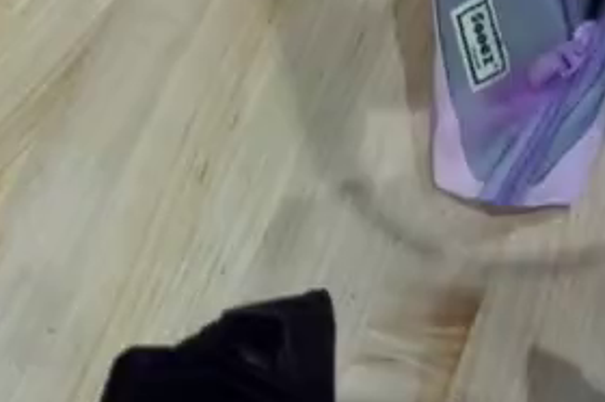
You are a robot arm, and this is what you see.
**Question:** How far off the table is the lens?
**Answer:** 35.6 centimetres

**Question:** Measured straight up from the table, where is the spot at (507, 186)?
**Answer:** 3.7 centimetres

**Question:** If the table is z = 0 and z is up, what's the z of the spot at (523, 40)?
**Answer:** 6.8 centimetres

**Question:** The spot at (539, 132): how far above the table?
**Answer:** 6.3 centimetres

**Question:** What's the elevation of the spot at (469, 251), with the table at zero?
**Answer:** 0.0 centimetres

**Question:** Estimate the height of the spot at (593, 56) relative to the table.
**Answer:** 8.6 centimetres

